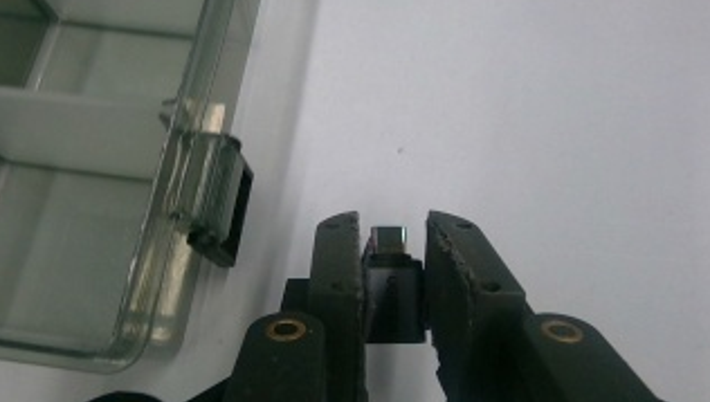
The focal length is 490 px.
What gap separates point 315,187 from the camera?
0.142 metres

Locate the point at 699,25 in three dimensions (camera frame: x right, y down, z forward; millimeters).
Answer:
(115, -58, 165)

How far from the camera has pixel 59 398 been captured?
0.121 meters

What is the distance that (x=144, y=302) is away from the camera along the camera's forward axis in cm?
9.2

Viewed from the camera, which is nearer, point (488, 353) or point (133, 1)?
point (488, 353)

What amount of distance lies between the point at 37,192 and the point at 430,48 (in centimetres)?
12.5

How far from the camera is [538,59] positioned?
15.8 cm

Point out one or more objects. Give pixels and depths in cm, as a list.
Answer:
- small dark block [392, 241]: 9.5 cm

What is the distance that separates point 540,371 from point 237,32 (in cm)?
11.8

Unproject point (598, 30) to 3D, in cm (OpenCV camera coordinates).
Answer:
(8.0, -5.6, 16.3)

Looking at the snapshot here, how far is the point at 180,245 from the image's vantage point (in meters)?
0.104

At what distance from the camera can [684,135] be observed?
152mm

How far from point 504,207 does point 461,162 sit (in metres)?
0.018

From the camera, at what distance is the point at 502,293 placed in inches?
2.83

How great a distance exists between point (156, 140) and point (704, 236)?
152mm

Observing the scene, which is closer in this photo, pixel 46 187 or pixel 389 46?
pixel 46 187

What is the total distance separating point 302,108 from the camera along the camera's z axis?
0.150m
